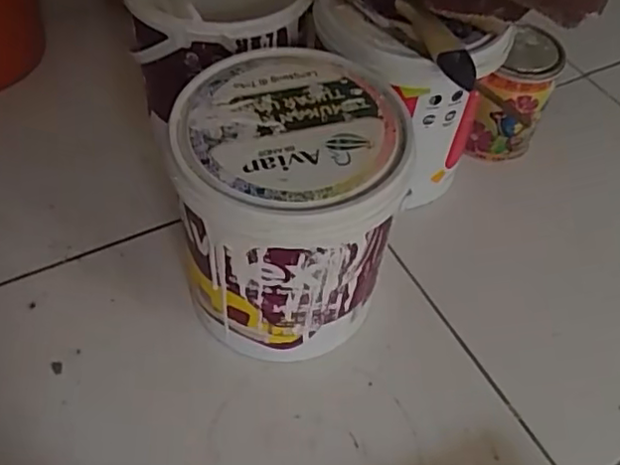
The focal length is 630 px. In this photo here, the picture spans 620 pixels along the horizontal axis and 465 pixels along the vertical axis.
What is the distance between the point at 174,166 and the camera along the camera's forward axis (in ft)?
1.412

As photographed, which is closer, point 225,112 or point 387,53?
point 225,112

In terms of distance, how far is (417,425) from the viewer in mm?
535

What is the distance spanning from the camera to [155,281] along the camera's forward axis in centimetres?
60.2

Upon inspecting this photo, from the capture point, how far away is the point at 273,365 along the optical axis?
555mm

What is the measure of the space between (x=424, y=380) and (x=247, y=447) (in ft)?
0.546

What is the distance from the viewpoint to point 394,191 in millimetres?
422

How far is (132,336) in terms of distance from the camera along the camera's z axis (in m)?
0.565

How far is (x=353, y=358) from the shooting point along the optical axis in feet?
1.839

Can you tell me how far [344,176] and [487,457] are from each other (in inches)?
10.86

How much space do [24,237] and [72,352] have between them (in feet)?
0.486

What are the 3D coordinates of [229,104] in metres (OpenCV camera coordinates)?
(-0.059, -0.093, 0.458)

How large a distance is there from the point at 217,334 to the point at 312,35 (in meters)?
0.287

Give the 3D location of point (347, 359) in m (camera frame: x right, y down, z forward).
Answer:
(0.033, 0.113, 0.560)

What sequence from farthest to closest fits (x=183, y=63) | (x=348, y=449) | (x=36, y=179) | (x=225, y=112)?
(x=36, y=179), (x=183, y=63), (x=348, y=449), (x=225, y=112)

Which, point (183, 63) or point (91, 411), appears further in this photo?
point (183, 63)

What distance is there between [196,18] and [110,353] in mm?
299

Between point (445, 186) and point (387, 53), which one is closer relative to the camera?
point (387, 53)

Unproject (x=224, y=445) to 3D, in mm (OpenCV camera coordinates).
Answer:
(-70, 173, 507)

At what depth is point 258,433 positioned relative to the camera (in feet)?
1.693

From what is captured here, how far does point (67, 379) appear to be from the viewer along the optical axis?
0.537 m

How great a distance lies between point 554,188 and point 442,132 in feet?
0.724

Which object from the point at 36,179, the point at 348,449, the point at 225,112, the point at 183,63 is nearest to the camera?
the point at 225,112
